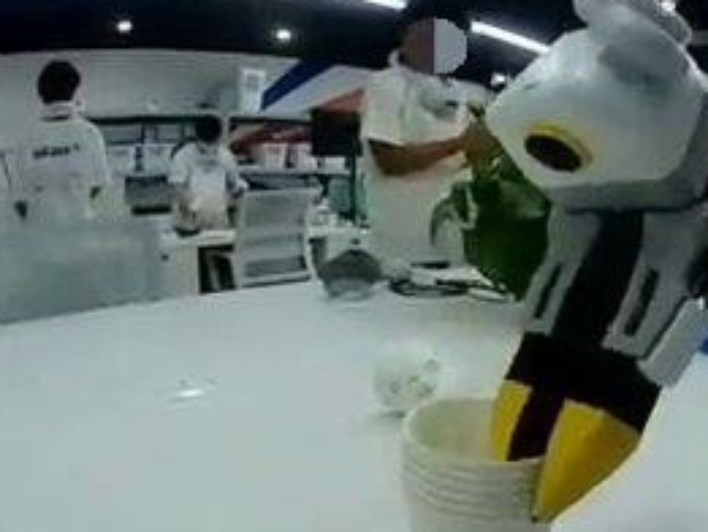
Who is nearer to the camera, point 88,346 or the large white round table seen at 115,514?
large white round table seen at 115,514
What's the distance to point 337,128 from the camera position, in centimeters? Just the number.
430.7
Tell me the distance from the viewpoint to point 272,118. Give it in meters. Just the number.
5.548
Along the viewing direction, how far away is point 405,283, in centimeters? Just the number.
127.5
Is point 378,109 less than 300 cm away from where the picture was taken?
Yes
